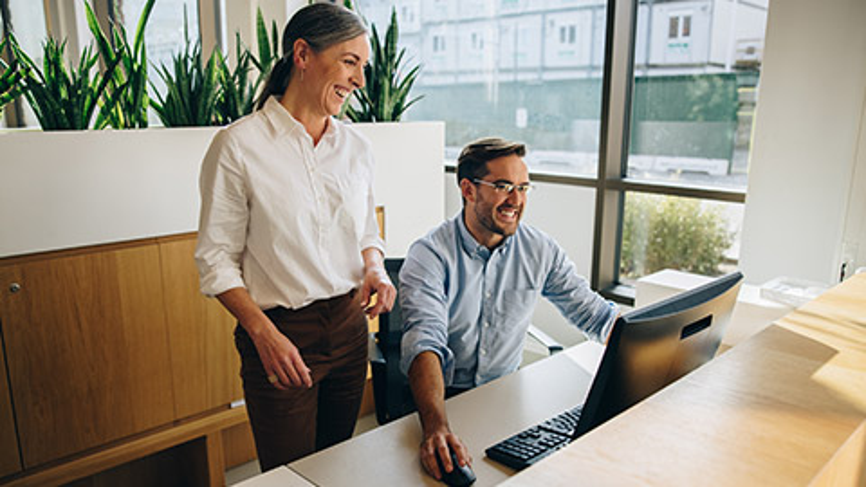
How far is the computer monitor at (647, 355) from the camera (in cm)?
112.6
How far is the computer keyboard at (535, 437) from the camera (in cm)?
138.6
